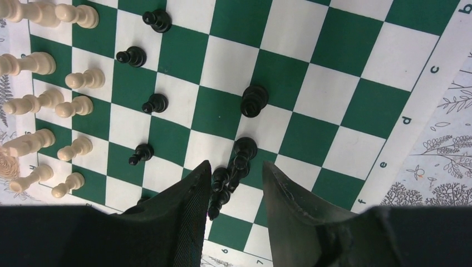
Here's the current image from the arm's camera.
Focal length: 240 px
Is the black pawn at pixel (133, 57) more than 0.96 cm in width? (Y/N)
Y
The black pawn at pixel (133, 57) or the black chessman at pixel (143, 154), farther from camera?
black chessman
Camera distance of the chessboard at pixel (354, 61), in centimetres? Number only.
16.6
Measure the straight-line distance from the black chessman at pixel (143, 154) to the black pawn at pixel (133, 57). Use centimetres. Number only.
8.0
